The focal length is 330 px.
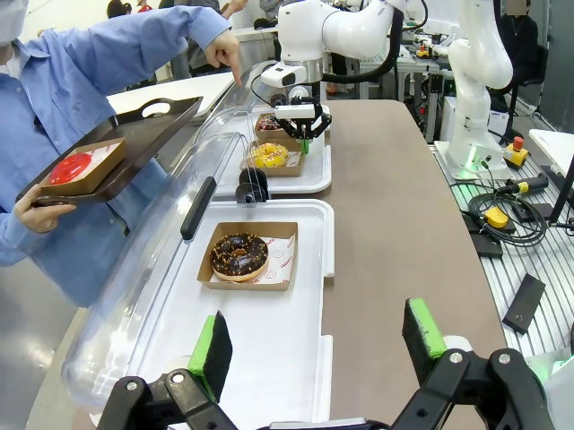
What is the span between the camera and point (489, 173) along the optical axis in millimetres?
866

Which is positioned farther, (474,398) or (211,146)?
(211,146)

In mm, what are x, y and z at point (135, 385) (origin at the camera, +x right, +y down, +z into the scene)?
(-49, 54, 89)

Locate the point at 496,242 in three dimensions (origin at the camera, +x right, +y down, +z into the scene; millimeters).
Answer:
(504, 55, 665)

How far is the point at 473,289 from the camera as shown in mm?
436

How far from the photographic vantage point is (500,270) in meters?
0.62

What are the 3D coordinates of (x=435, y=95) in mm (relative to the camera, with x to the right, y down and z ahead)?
(1151, -951, 2194)

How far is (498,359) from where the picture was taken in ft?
0.27

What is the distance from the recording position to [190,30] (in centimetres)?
53.5

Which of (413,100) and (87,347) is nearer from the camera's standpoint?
(87,347)

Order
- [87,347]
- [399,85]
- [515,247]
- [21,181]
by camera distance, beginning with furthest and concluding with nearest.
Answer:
[399,85] → [515,247] → [21,181] → [87,347]

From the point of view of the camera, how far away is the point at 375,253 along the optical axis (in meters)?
0.52

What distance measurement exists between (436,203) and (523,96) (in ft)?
13.17

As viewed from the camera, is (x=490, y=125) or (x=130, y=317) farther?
(x=490, y=125)

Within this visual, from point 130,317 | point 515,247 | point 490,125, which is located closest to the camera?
point 130,317

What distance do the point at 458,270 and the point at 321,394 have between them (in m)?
0.30

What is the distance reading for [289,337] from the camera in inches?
16.32

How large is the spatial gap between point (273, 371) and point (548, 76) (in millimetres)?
4069

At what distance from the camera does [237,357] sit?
0.40 meters

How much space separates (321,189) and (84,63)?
1.843 feet

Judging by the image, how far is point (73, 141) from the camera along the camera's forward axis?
21.13 inches

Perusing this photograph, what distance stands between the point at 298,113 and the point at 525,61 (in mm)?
2640

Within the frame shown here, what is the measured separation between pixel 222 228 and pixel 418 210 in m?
0.37
